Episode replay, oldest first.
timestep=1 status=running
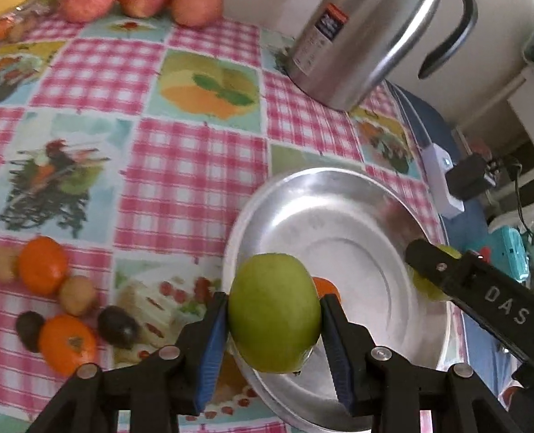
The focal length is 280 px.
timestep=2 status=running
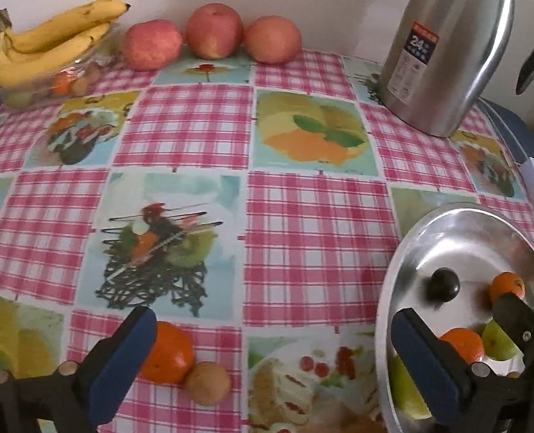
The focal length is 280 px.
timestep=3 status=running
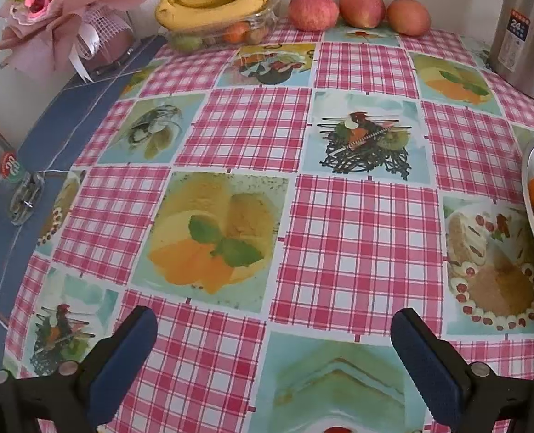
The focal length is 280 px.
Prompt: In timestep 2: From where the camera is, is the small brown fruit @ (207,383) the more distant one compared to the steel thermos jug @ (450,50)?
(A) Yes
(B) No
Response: B

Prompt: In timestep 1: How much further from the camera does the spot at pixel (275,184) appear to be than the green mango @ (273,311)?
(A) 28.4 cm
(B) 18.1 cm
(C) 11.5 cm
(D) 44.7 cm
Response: C

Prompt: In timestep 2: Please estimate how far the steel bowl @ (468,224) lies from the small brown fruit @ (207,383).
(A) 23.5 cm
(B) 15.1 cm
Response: A

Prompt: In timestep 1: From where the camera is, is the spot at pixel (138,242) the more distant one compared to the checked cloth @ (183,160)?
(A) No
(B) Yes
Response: A

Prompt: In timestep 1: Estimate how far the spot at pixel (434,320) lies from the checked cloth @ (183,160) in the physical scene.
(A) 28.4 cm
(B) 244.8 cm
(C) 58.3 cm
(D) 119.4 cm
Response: A

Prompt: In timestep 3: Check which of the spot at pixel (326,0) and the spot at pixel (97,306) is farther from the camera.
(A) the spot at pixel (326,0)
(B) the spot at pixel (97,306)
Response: A

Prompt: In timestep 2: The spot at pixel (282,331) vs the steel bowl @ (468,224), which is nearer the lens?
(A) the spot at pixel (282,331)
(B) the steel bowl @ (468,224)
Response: A

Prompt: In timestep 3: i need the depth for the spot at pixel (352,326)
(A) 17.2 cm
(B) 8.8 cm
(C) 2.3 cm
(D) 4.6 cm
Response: A

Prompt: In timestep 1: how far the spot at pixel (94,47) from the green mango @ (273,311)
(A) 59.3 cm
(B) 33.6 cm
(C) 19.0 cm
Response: B

